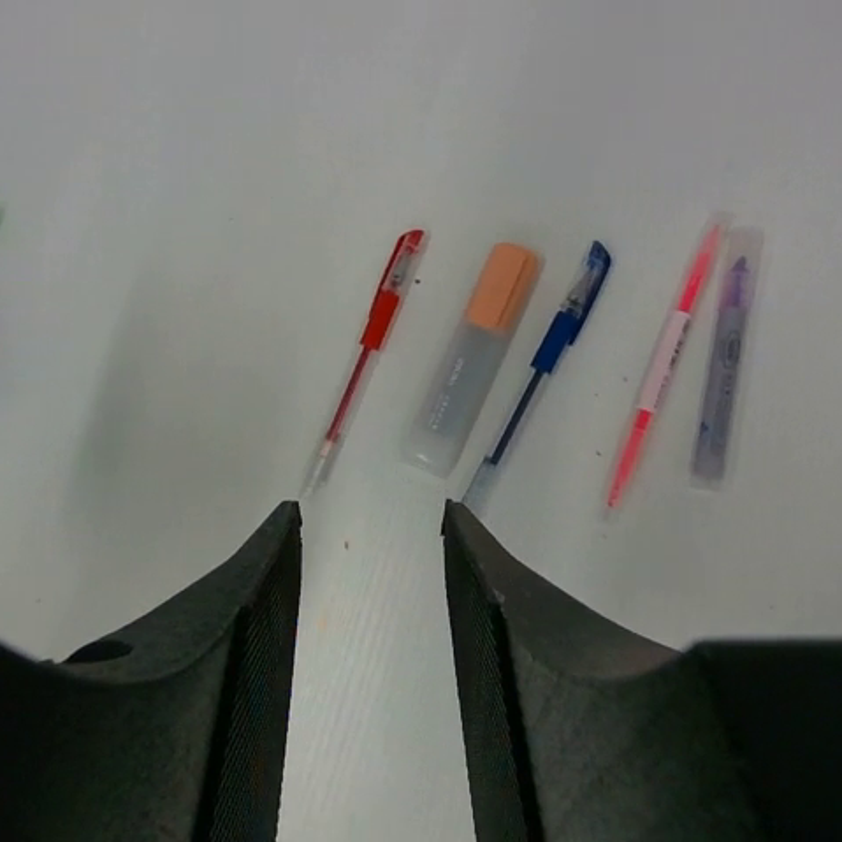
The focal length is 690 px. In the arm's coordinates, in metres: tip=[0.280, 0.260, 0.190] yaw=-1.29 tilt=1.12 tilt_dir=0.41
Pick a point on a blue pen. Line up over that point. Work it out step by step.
Blue pen: at (572, 315)
Going straight down, the gripper lands at: (478, 554)
Gap right in the image ≈ 0.050 m
Gap up in the image ≈ 0.108 m
Image right, in the arm's axes = (cos(yaw), sin(yaw)) = (cos(-1.29), sin(-1.29)) = (0.277, -0.961)
Image up, in the arm's axes = (-sin(yaw), cos(yaw)) = (0.961, 0.277)
Move = gap right * image right + gap up * image up = 0.050 * (0.277, -0.961) + 0.108 * (0.961, 0.277) = (0.118, -0.018) m
New position = tip + move = (0.280, 0.260) + (0.118, -0.018) = (0.398, 0.242) m
Length of the move = sqrt(0.118^2 + (-0.018)^2) = 0.119 m
Already lined up (within 0.02 m)? 0.119 >= 0.02, so no
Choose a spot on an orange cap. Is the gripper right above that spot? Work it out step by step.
Orange cap: at (501, 290)
Going straight down, the gripper lands at: (478, 554)
Gap right in the image ≈ 0.018 m
Gap up in the image ≈ 0.121 m
Image right, in the arm's axes = (cos(yaw), sin(yaw)) = (cos(-1.29), sin(-1.29)) = (0.277, -0.961)
Image up, in the arm's axes = (-sin(yaw), cos(yaw)) = (0.961, 0.277)
Move = gap right * image right + gap up * image up = 0.018 * (0.277, -0.961) + 0.121 * (0.961, 0.277) = (0.121, 0.016) m
New position = tip + move = (0.280, 0.260) + (0.121, 0.016) = (0.401, 0.276) m
Length of the move = sqrt(0.121^2 + 0.016^2) = 0.122 m
Lined up (within 0.02 m)? 0.122 >= 0.02, so no
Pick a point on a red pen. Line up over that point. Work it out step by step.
Red pen: at (392, 289)
Going straight down, the gripper lands at: (478, 554)
Gap right in the image ≈ -0.037 m
Gap up in the image ≈ 0.134 m
Image right, in the arm's axes = (cos(yaw), sin(yaw)) = (cos(-1.29), sin(-1.29)) = (0.277, -0.961)
Image up, in the arm's axes = (-sin(yaw), cos(yaw)) = (0.961, 0.277)
Move = gap right * image right + gap up * image up = -0.037 * (0.277, -0.961) + 0.134 * (0.961, 0.277) = (0.119, 0.073) m
New position = tip + move = (0.280, 0.260) + (0.119, 0.073) = (0.399, 0.333) m
Length of the move = sqrt(0.119^2 + 0.073^2) = 0.140 m
Already lined up (within 0.02 m)? 0.140 >= 0.02, so no
